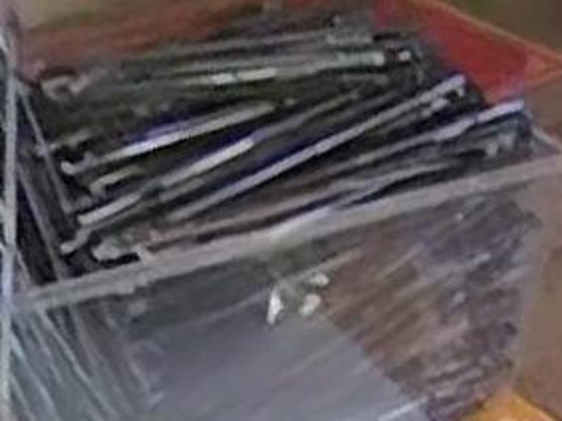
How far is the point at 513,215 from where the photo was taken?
661 millimetres

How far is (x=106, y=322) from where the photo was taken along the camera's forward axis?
1.980ft

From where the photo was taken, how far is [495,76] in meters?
2.399

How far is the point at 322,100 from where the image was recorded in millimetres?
654

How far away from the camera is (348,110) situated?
652mm

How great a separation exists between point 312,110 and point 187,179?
0.246 ft

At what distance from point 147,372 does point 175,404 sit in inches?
0.70

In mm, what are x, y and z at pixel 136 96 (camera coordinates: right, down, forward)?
(-62, -49, 644)

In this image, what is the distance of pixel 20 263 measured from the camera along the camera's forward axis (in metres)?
0.578

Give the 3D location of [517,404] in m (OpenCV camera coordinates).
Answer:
(0.116, 0.095, 0.707)

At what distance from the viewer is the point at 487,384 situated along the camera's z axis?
2.296 feet

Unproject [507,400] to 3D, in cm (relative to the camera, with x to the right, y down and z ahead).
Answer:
(11.1, 9.3, 70.6)

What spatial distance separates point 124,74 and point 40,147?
0.053m

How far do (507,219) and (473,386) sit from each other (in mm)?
89

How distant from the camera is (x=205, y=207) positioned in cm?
60.8

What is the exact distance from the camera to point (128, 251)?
23.07 inches
